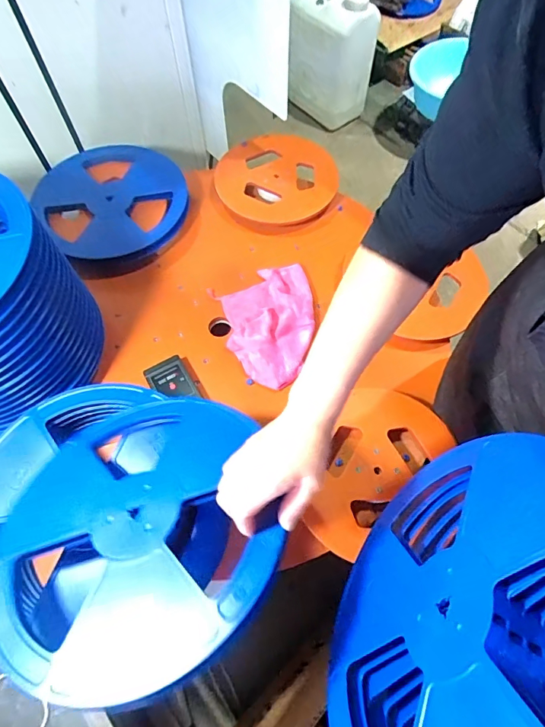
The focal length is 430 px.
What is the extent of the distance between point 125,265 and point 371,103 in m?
1.353

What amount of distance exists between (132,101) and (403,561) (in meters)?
1.176

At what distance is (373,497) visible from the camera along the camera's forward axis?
2.147 ft

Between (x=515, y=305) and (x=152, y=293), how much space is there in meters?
0.649

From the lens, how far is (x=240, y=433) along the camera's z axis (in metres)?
0.522

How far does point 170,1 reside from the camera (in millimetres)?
801

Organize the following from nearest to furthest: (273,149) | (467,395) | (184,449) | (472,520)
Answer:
(472,520), (184,449), (467,395), (273,149)

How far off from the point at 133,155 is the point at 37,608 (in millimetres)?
865

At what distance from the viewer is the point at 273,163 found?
0.941 metres

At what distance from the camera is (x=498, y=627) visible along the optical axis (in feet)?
1.022

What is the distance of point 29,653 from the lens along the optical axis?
38.1cm

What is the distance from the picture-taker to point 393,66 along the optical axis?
161.0cm

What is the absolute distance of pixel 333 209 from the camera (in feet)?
3.051

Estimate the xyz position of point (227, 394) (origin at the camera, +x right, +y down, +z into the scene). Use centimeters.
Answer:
(-8.4, 5.7, 79.1)

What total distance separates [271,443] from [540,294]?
11.58 inches

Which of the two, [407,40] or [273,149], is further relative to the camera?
[407,40]

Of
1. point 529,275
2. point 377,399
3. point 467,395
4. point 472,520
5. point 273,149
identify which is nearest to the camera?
point 472,520

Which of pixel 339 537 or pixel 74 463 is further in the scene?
pixel 339 537

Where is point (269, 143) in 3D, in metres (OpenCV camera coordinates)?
(-0.006, -0.497, 0.970)

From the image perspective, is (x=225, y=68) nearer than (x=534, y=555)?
No

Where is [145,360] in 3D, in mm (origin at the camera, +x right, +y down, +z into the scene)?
(-233, -6, 781)

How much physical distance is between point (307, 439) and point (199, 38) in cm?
96.1

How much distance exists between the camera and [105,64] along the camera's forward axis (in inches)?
38.96
